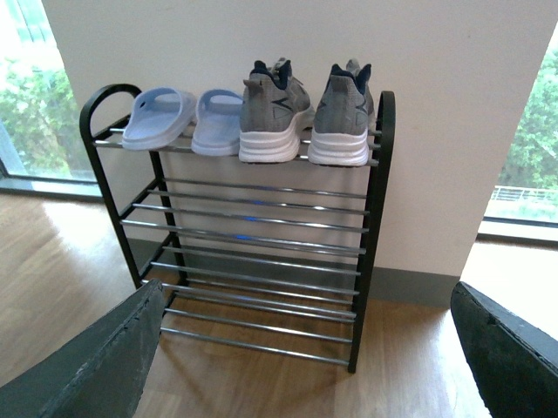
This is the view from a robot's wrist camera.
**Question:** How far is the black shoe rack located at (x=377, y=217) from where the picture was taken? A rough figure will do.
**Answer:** It's roughly 517 mm from the lens.

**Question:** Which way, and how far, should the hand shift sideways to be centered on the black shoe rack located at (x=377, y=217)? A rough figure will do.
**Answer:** It's 136 mm to the right.

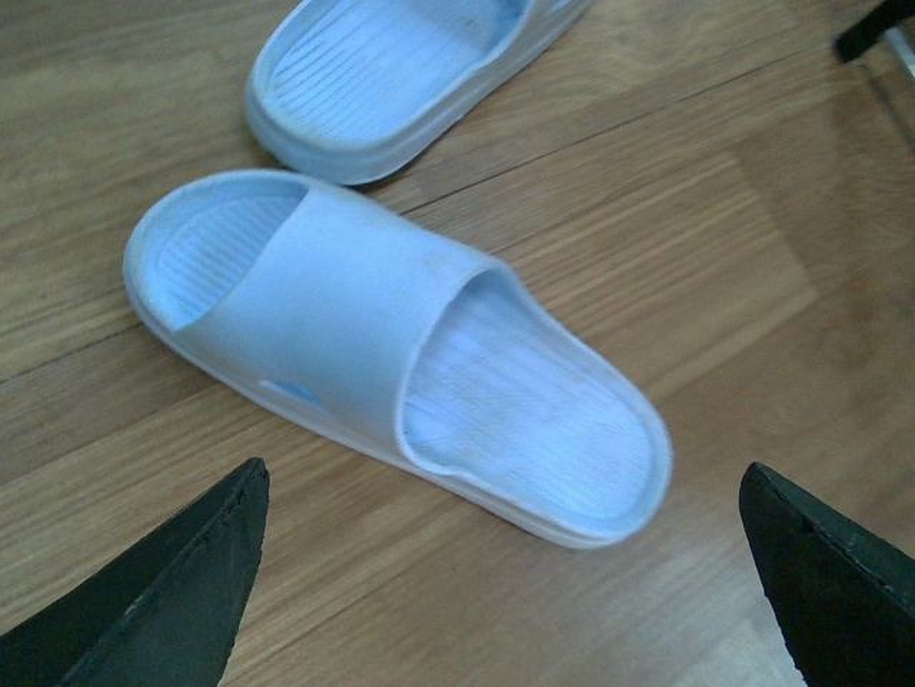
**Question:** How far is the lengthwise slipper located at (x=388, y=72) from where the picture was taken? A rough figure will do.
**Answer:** It's roughly 260 mm from the lens.

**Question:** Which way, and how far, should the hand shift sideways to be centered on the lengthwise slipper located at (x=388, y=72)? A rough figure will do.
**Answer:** It's 41 mm to the left.

